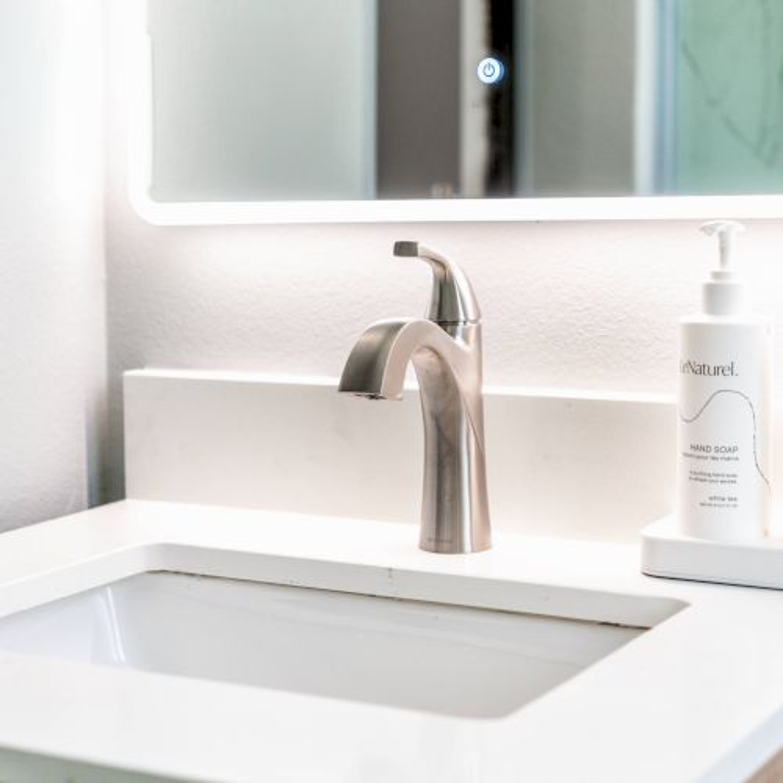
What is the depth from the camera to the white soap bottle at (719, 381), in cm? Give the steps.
Opposite edges: (725, 222), (723, 541)
Real span across the line of sight ~ 20.4 cm
Apparent span = sqrt((725 - 723)**2 + (541 - 222)**2) = 319 px
Focal length ~ 1980 px
Distance = focal length * real span / apparent span = 1980 * 20.4 / 319 = 126.6 cm
